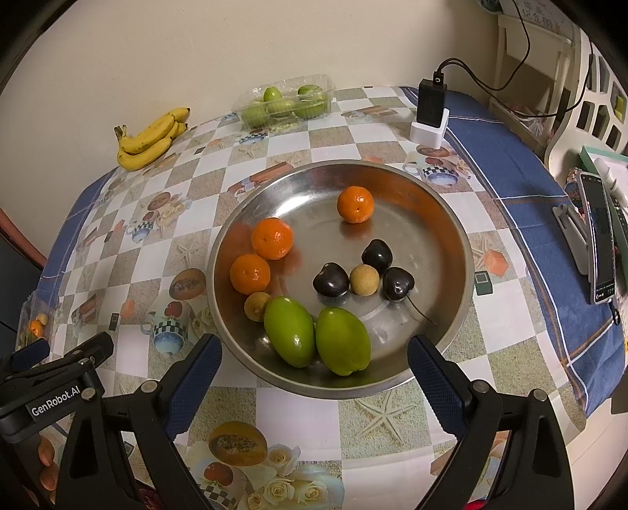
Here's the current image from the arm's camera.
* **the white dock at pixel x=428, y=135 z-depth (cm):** 28.1
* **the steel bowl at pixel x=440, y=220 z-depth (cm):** 20.3
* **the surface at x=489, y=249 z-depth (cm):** 20.2
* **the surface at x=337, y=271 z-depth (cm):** 19.6
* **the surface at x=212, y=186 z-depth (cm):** 32.0
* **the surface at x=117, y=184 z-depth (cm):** 43.3
